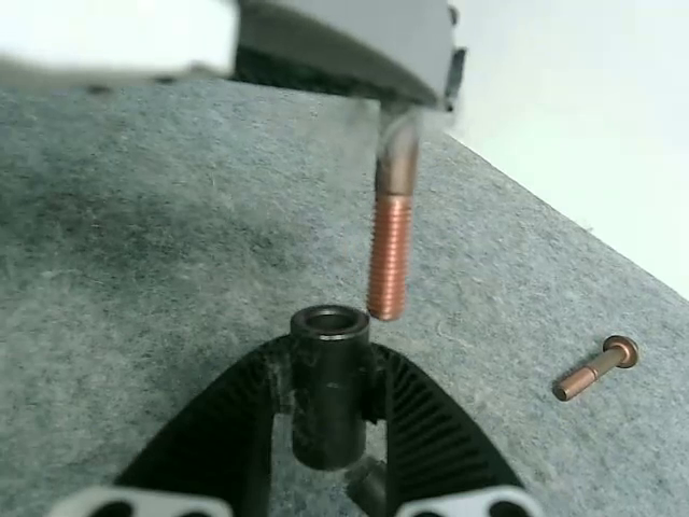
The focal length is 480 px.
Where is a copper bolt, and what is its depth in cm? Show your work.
Location: (398, 156)
Edges: (382, 319), (402, 109)
Apparent size = √((402 − 382)² + (319 − 109)²) = 211 px
Physical size ≈ 4.7 cm
Depth = focal length × physical size / apparent size = 480 × 4.7 / 211 = 10.7 cm
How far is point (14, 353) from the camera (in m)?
0.178
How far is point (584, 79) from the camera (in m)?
0.413
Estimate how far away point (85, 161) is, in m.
0.274
